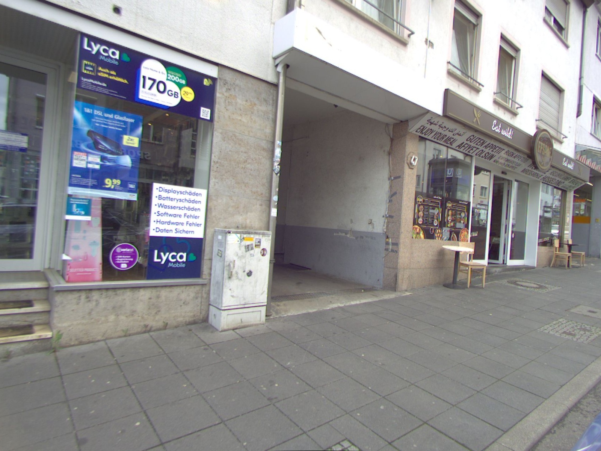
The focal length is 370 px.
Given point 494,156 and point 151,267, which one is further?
point 494,156

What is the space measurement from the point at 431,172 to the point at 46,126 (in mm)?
8251

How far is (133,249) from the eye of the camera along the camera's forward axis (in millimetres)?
3942

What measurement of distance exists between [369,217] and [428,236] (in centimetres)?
119

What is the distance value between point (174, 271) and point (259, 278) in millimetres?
2634

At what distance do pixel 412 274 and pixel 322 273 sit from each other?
1895mm

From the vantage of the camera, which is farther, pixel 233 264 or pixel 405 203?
pixel 405 203

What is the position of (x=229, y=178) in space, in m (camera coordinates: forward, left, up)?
(4.50, 0.84, 0.54)

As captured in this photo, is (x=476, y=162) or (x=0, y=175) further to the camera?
(x=476, y=162)

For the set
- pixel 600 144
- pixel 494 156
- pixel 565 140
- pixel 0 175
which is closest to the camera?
pixel 0 175

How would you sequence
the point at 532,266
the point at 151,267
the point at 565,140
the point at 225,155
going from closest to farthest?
1. the point at 151,267
2. the point at 225,155
3. the point at 532,266
4. the point at 565,140

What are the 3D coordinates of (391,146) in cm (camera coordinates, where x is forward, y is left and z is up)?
(679, -169, 140)

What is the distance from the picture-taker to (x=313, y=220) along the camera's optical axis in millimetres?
8548

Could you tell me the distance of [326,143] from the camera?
327 inches

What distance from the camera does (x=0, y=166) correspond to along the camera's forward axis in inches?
254

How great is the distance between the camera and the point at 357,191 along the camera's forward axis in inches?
296

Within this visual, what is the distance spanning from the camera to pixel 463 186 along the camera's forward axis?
8292 mm

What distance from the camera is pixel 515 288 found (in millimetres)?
7152

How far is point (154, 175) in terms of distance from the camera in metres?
7.19

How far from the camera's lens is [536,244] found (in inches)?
420

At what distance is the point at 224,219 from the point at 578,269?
10.9 metres

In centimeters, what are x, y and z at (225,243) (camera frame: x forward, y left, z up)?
(419, 83, -19)

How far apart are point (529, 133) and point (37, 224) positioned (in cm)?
939
